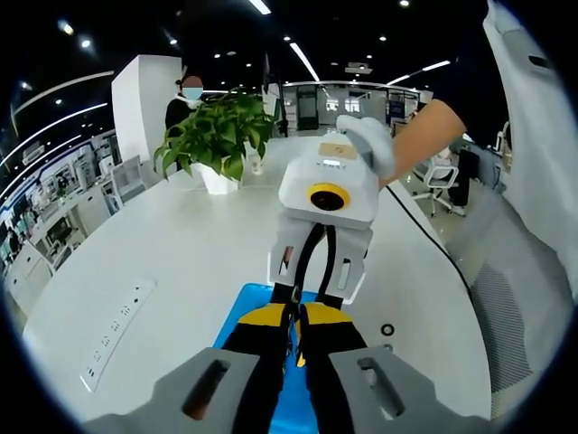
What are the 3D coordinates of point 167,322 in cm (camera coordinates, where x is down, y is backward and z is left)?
(16.4, -22.0, 19.8)

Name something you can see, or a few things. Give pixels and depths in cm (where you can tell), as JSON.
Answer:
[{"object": "potted plant", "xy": [220, 145], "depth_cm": 47.5}, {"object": "power strip", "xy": [112, 329]}, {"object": "container", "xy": [239, 312]}]

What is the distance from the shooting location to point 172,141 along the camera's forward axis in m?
0.45

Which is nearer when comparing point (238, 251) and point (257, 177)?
point (238, 251)

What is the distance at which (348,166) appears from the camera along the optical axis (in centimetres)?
11.0

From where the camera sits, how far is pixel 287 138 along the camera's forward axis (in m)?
1.55

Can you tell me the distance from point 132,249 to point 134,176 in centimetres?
212.5

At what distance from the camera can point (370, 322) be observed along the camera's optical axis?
0.707 feet

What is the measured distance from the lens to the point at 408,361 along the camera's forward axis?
0.501 ft

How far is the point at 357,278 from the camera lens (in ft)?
0.47

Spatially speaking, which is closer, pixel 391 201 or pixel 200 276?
pixel 200 276

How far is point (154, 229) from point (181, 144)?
261 mm

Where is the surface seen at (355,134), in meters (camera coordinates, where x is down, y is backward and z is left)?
(-0.062, -0.126, -0.046)

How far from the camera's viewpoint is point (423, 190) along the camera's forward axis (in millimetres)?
2166

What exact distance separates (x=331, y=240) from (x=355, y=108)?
6.23 meters

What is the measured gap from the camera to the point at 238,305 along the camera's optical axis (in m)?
0.21

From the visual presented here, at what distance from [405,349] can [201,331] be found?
27.8 cm

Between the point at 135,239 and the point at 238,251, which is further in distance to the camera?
the point at 135,239
